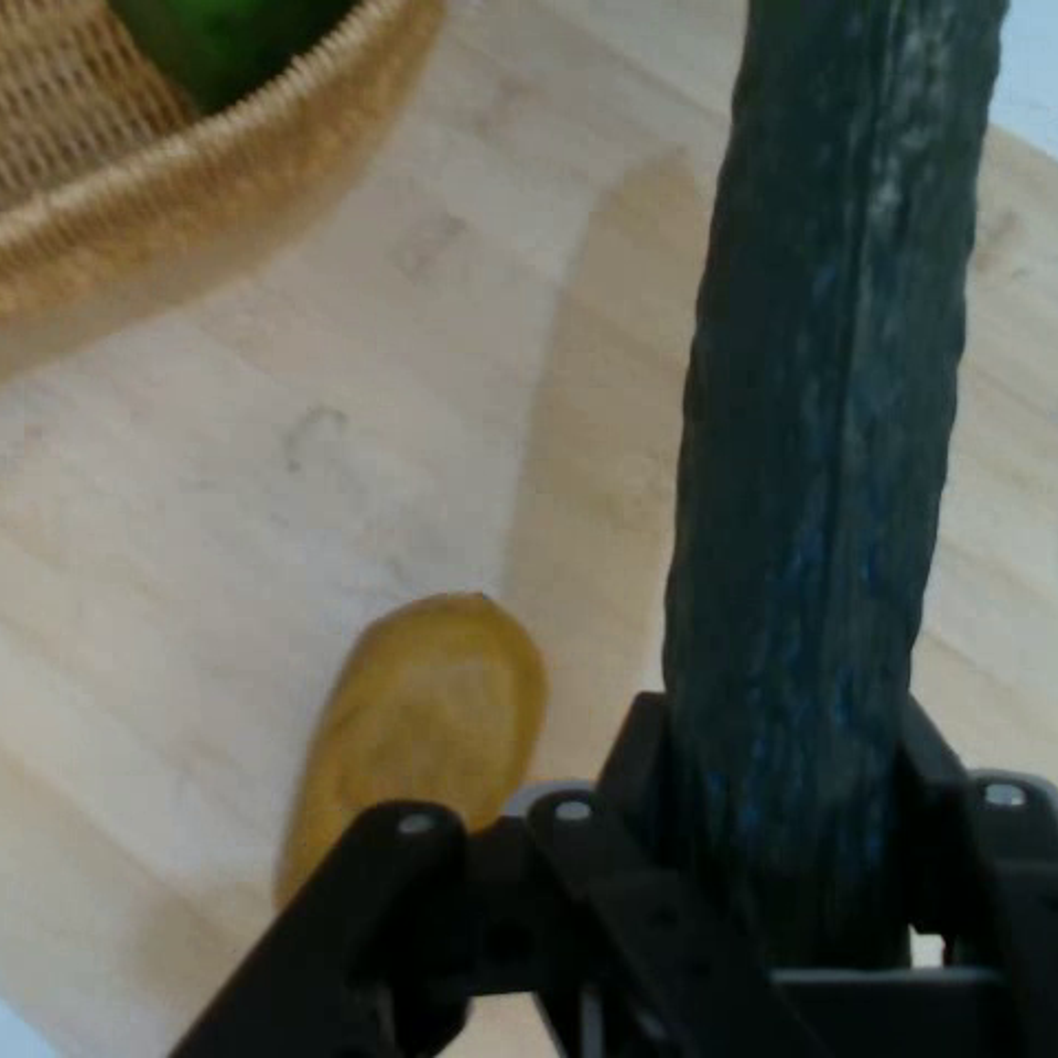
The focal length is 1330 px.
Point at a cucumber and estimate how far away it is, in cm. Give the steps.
Pixel: (829, 318)
Opposite edges: (680, 460), (941, 488)
Span in the image = √((941 − 680)² + (488 − 460)²) = 262 px
Real span ≈ 3.0 cm
Distance from the camera = focal length × real span / span in the image = 1330 × 3.0 / 262 = 15.2 cm
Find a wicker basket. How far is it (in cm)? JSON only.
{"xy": [5, 159], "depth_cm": 38.6}
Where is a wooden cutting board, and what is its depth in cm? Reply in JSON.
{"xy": [113, 530], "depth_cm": 36.0}
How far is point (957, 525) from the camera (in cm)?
35.5
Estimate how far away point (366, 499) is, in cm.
36.2
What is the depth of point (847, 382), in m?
0.148
